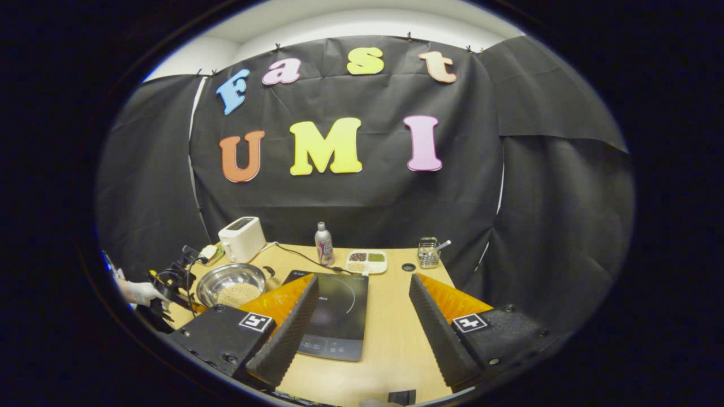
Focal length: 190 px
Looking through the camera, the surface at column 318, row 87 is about 27.4 inches away.
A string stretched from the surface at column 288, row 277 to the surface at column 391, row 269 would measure 14.4 inches.
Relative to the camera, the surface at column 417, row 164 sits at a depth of 29.4 inches.
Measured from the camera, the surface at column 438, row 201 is 30.8 inches away.
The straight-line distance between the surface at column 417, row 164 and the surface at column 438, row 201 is 8.5 inches.
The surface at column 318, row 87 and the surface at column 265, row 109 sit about 12.2 inches from each other.
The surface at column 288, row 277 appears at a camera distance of 21.1 inches.
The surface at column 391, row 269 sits 24.4 inches from the camera.
